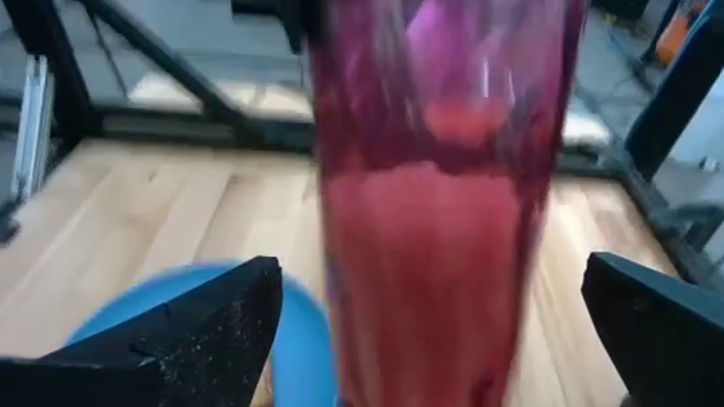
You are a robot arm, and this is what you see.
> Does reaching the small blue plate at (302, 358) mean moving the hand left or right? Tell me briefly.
Left!
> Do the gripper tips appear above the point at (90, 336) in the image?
Yes.
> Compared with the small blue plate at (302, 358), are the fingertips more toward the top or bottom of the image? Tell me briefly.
The fingertips are closer to the top edge than the small blue plate at (302, 358).
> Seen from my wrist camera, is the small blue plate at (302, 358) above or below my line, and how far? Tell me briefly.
Moving 7.1 inches down aligns it.
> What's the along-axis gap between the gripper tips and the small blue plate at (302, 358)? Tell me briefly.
Roughly 6.6 inches.
